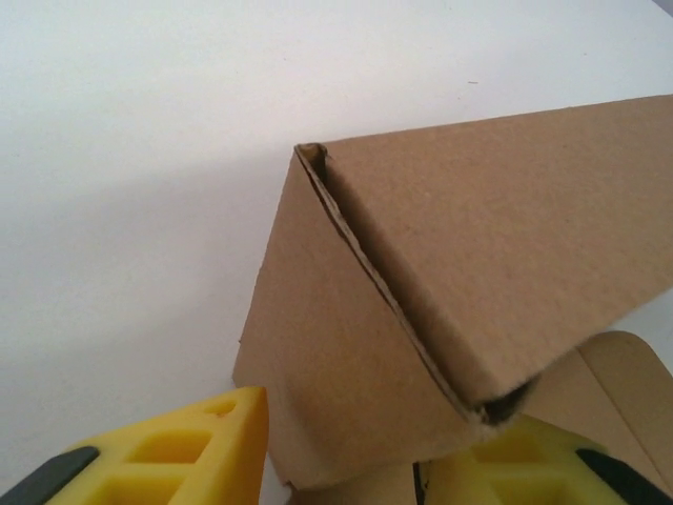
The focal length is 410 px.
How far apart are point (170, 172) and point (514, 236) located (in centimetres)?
14.5

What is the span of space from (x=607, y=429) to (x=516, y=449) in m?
0.140

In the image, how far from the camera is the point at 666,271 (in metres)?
0.064

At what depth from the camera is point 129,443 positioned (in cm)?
6.5

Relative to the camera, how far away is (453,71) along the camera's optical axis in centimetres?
27.0

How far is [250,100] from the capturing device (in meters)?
0.202

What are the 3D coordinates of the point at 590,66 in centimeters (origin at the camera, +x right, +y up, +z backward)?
(21.2, 15.3, -33.6)

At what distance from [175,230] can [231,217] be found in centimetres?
2.3

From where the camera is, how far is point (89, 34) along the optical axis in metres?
0.192

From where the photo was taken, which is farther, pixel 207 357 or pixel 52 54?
pixel 52 54

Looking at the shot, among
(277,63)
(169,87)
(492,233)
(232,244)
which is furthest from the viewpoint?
(277,63)

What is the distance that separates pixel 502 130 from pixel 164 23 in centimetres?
20.1

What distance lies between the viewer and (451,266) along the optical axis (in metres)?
0.054

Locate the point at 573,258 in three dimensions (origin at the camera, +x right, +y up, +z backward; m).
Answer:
(0.036, -0.001, -0.061)

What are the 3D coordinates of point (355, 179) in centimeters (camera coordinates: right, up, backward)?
(0.4, 1.1, -6.3)

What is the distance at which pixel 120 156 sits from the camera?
0.542ft

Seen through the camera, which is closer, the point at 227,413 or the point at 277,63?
the point at 227,413

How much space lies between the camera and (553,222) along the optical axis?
0.066 meters

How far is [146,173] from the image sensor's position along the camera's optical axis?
0.541ft

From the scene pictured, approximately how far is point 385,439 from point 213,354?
0.293 feet

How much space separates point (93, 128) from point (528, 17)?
0.353m

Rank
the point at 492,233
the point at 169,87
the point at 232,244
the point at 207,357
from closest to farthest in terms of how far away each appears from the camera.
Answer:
the point at 492,233, the point at 207,357, the point at 232,244, the point at 169,87

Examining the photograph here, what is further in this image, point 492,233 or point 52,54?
point 52,54
